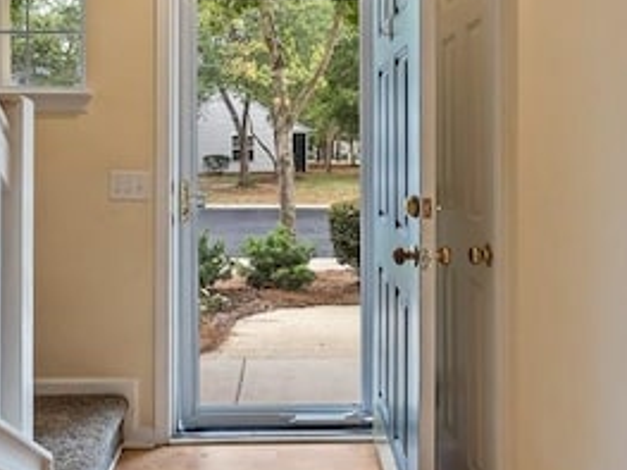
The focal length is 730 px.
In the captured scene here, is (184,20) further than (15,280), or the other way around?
(184,20)

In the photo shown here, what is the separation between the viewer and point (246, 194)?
4.31 meters

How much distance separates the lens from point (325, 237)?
476 centimetres

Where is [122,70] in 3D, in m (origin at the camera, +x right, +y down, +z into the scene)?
(-0.75, -0.65, 2.77)

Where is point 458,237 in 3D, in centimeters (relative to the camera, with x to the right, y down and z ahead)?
(45, 0, 231)

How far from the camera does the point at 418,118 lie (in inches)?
75.1

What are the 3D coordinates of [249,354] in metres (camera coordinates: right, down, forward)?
(-0.36, 0.64, 4.04)

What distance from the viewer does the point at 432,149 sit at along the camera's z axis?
189 centimetres

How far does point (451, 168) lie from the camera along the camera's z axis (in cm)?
238

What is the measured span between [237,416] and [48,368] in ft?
2.74

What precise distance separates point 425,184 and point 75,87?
1.60 m

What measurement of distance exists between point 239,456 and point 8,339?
128 cm

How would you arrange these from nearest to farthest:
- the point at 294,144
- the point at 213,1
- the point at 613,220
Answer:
the point at 613,220
the point at 213,1
the point at 294,144

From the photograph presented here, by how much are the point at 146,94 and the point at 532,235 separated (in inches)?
66.1

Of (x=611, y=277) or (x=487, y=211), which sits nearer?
(x=611, y=277)

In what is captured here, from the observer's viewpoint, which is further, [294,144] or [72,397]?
[294,144]

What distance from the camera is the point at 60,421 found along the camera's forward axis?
262cm

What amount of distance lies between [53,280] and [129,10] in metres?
1.10

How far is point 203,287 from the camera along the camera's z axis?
411cm

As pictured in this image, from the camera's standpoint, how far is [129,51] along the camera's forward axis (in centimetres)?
276

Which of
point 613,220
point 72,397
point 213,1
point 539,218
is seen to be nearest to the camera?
point 613,220

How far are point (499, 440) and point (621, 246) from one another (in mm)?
804

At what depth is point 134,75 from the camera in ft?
9.10
